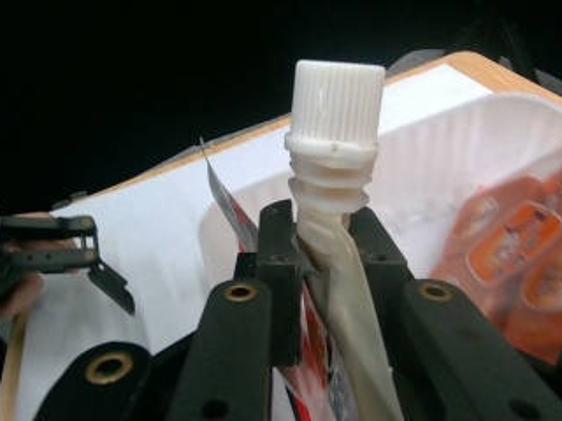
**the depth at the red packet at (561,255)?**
6.5 inches

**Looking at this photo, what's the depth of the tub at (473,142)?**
10.9 inches

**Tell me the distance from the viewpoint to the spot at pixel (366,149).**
3.1 inches

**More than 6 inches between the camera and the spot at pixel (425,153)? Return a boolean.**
true

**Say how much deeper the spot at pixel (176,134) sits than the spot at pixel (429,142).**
32.2 inches

